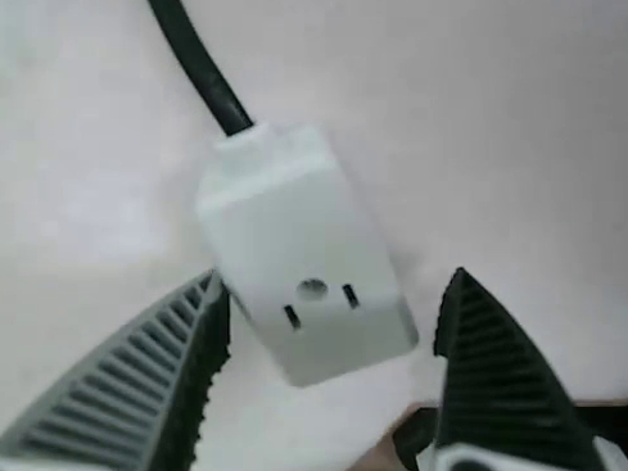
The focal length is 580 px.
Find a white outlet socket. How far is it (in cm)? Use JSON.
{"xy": [303, 253], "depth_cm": 11.1}
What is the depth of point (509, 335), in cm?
10.1
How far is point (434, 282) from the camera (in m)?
0.134
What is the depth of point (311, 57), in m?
0.109
